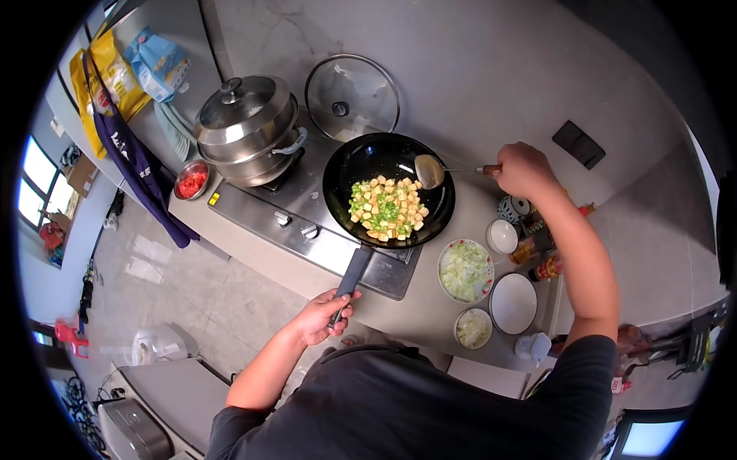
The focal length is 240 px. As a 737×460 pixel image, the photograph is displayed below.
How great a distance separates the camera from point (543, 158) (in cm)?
27.3

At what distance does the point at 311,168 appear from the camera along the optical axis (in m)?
0.85

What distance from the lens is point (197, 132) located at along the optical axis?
407 millimetres

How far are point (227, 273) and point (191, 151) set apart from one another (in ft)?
3.08

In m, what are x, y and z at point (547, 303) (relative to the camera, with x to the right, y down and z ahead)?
(0.617, 0.261, 0.664)

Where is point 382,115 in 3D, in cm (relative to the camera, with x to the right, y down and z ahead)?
(1.5, -37.4, 69.4)

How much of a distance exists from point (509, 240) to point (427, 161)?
1.227ft

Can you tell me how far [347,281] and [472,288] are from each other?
1.301 ft

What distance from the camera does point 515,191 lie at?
29.9cm

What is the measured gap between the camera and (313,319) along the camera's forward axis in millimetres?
378

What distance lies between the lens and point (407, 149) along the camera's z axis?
0.65 meters

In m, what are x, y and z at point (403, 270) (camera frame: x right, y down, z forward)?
(0.070, 0.109, 0.645)

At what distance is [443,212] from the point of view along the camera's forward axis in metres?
0.57

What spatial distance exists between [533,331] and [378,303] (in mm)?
546

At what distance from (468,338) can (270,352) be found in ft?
1.58

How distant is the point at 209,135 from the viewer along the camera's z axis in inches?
17.02

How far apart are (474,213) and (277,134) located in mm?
660

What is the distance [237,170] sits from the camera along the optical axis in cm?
54.1
